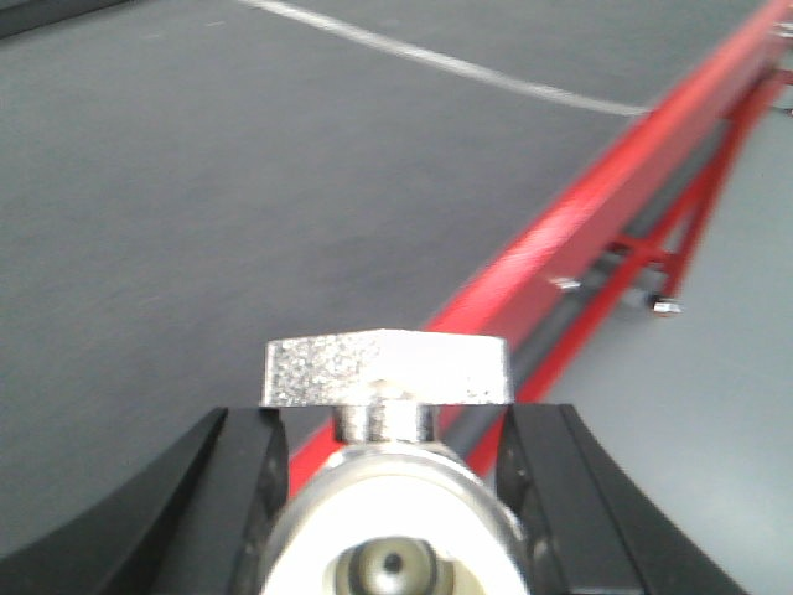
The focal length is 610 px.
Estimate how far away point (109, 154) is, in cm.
68.7
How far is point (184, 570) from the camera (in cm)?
7.7
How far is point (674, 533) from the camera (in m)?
0.083
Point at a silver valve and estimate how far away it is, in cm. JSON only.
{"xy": [385, 371], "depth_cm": 11.1}
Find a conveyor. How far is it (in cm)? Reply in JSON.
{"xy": [186, 198], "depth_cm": 59.6}
